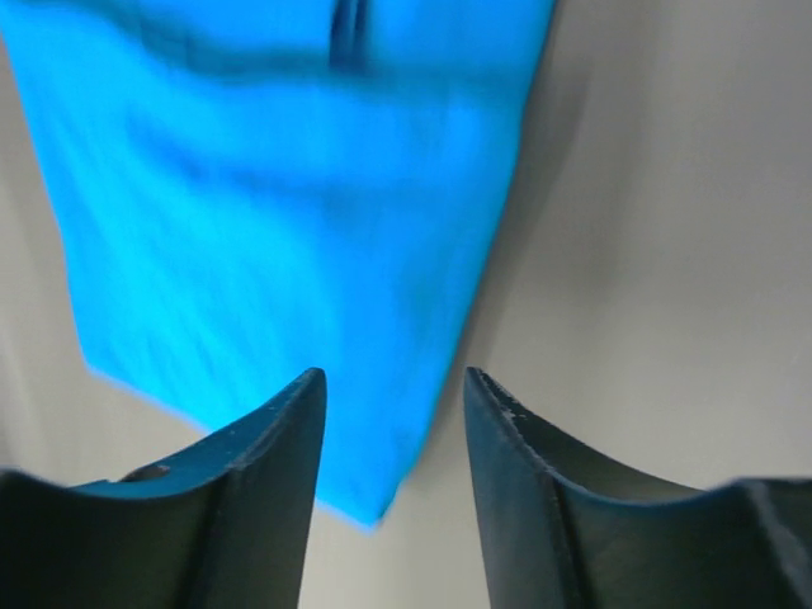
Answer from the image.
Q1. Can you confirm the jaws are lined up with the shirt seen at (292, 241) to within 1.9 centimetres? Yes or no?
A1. no

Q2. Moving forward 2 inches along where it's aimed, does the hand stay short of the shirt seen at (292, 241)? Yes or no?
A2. yes

